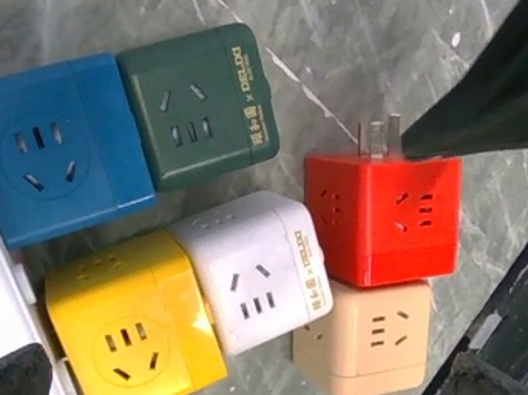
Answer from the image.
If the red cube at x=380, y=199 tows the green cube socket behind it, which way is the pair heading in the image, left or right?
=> right
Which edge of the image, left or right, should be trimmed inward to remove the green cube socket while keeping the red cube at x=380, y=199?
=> left
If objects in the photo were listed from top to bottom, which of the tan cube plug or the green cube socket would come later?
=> the tan cube plug
